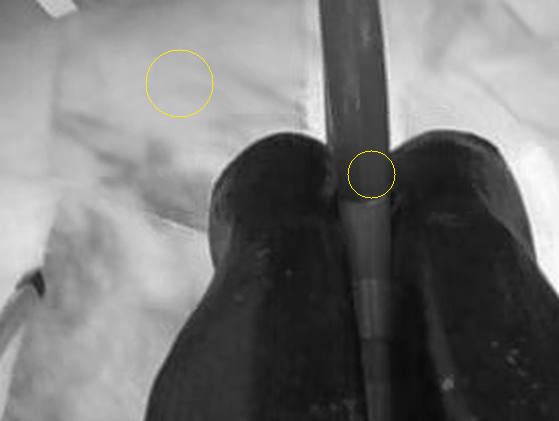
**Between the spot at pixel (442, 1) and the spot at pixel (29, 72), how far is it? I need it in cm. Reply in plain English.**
It's about 49.6 centimeters.

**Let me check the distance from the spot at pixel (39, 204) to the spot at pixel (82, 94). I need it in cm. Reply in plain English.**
I get 13.8 centimeters.

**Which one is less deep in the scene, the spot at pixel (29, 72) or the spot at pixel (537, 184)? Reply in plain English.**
The spot at pixel (537, 184) is in front.

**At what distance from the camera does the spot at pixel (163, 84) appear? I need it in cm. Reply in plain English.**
Estimated at 93.8 centimeters.

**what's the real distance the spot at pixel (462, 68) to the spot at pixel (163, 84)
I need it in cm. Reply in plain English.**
My estimate is 33.7 centimeters.

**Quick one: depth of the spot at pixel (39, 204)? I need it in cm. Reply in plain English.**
The spot at pixel (39, 204) sits about 93.4 centimeters away.

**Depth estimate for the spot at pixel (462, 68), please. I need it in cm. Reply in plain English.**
I'd say 86.5 centimeters.

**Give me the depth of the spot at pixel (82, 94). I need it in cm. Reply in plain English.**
Roughly 96.0 centimeters.

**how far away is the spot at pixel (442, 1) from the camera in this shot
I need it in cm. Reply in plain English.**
88.8 centimeters from the camera.

